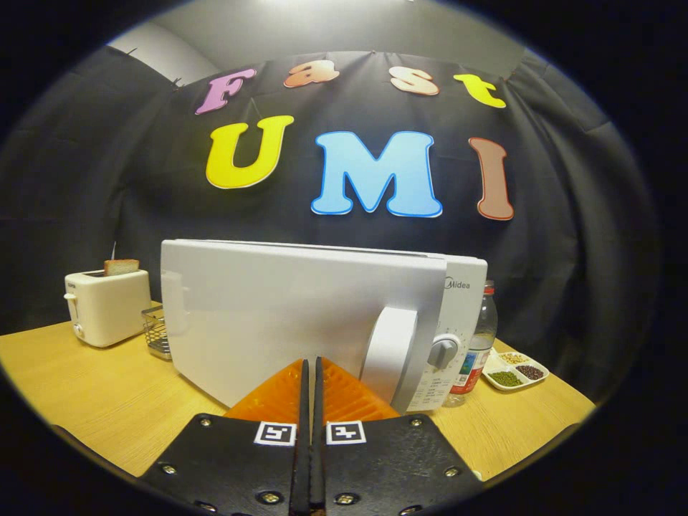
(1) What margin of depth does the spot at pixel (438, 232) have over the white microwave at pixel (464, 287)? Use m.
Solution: How much farther the spot at pixel (438, 232) is than the white microwave at pixel (464, 287) from the camera: 0.357 metres.
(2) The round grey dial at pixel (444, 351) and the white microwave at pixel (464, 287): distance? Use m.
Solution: Between the round grey dial at pixel (444, 351) and the white microwave at pixel (464, 287), the distance is 0.079 metres.
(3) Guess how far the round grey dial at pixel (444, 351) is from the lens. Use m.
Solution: The round grey dial at pixel (444, 351) has a depth from the camera of 0.214 metres.
